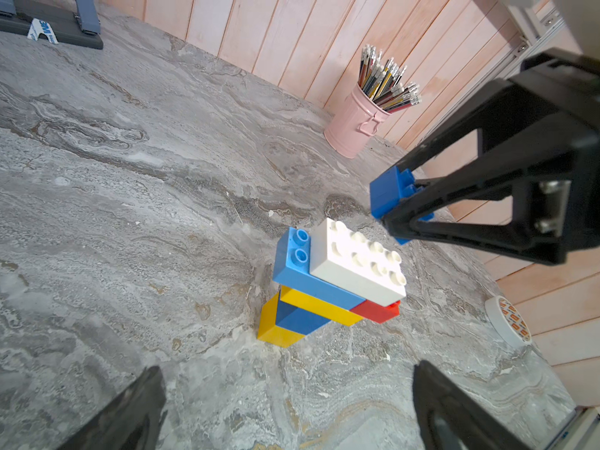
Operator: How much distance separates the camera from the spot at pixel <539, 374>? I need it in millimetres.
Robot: 474mm.
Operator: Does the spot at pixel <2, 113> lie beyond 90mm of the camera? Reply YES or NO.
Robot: YES.
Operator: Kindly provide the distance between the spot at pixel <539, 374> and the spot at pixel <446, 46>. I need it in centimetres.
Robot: 68.4cm.
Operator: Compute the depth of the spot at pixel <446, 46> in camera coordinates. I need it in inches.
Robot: 25.0in.
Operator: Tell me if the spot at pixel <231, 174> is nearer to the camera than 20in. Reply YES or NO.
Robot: YES.
